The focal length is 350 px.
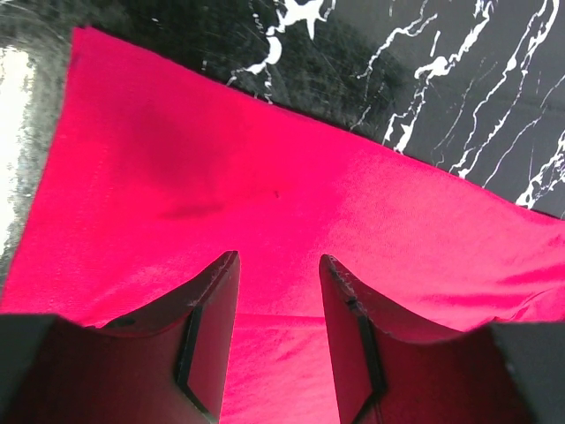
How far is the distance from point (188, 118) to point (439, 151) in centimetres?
15.0

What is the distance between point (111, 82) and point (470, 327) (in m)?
0.36

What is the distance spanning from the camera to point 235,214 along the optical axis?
166mm

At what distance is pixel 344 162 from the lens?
17.9 centimetres

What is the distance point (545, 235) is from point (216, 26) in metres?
0.33

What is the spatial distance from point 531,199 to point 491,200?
6.2cm

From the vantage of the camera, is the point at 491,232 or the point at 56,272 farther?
the point at 491,232

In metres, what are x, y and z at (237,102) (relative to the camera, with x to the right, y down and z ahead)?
(-0.019, -0.046, 0.142)

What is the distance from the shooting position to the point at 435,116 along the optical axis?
19.2cm

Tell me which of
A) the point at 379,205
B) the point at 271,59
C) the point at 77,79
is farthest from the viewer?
the point at 379,205

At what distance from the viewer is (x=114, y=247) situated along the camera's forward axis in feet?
0.49

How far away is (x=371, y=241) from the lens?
0.717 feet

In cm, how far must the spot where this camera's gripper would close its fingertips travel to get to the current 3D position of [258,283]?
5.2

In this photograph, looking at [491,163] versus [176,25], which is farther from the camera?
[491,163]

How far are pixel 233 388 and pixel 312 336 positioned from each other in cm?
6.4

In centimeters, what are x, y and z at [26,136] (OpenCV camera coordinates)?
(-8.9, -2.7, 11.8)

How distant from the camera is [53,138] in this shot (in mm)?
122

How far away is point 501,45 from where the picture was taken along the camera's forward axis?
7.38 inches

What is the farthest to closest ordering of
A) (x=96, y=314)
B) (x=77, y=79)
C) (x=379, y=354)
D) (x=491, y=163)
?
(x=491, y=163)
(x=96, y=314)
(x=77, y=79)
(x=379, y=354)

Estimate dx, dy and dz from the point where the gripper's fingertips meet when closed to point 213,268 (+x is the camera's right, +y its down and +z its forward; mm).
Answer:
(-22, -1, -31)

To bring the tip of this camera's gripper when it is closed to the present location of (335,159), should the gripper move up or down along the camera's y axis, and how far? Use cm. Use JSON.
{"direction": "up", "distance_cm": 4.8}

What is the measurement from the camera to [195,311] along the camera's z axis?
0.266 feet

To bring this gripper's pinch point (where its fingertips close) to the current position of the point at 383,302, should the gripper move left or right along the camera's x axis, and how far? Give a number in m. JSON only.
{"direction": "right", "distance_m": 0.028}

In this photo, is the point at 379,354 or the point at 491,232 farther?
the point at 491,232

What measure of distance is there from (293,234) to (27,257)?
0.393 feet

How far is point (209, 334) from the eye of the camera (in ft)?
0.30

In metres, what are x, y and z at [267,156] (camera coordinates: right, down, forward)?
(-0.008, -0.027, 0.159)
